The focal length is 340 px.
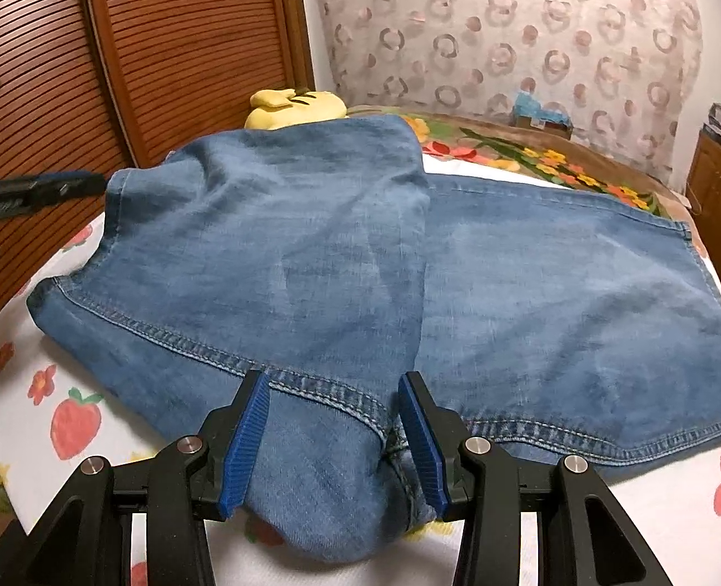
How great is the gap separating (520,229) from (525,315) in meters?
0.082

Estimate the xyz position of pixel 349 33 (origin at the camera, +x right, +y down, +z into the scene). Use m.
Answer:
(-0.026, -1.545, 1.637)

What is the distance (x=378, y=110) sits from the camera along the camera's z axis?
1220 millimetres

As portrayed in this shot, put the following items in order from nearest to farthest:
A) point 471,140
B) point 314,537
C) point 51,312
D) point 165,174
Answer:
1. point 314,537
2. point 51,312
3. point 165,174
4. point 471,140

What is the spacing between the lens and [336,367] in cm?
13.9

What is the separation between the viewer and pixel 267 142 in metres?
0.258

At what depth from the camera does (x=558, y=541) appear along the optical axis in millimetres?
51

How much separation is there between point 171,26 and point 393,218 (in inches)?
35.76

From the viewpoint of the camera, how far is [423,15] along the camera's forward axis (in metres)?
1.404

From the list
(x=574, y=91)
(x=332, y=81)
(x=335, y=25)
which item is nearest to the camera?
(x=574, y=91)

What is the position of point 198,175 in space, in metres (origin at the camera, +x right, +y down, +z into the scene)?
(-0.127, -0.094, 0.244)

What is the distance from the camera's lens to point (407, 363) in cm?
14.4

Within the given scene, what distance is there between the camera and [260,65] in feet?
3.074

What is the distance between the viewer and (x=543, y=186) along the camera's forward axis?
26.8 cm

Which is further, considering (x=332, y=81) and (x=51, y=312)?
(x=332, y=81)

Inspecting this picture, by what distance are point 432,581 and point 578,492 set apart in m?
0.077

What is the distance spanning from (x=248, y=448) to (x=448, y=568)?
92mm

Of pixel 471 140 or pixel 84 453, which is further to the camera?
pixel 471 140

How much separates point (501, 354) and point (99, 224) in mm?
410

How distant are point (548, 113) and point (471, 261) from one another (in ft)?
5.723

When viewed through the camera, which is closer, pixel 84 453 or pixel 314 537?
pixel 314 537

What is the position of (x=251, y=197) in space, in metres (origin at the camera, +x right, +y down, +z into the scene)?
(-0.077, -0.069, 0.233)

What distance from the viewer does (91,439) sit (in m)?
0.138
